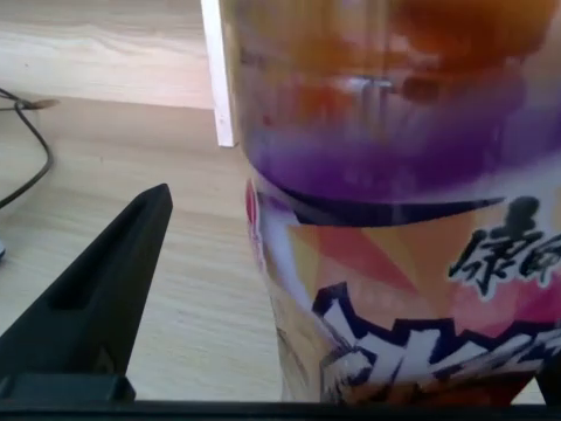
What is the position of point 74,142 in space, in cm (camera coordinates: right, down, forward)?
(-23.2, -7.7, 43.9)

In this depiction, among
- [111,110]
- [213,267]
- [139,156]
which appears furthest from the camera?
[111,110]

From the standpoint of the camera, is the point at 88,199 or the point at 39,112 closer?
the point at 88,199

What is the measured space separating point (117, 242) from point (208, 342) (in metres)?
0.119

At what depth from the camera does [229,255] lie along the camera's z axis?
255 mm

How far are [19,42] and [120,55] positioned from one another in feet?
0.582

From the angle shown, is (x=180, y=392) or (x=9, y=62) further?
(x=9, y=62)

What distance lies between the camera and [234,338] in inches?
7.82

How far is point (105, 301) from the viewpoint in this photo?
0.079 metres

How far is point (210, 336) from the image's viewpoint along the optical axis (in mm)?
200

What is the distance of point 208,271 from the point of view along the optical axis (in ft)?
0.795

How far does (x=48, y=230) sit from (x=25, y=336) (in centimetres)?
25.7

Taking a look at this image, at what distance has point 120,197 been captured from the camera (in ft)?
1.084

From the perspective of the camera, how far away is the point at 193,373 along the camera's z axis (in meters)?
0.183

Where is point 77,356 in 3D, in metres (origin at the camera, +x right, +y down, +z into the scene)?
(-0.036, 0.026, 0.069)

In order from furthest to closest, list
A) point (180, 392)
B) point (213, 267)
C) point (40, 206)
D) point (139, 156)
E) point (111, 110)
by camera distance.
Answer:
point (111, 110) > point (139, 156) > point (40, 206) > point (213, 267) > point (180, 392)

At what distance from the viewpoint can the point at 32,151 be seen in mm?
420

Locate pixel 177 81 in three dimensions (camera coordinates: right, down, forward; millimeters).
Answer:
(-134, -168, 504)

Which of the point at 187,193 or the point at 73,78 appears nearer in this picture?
the point at 187,193

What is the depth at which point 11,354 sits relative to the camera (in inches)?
2.62

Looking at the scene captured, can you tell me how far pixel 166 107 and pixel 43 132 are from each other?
0.491 ft

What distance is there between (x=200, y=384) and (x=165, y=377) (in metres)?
0.018
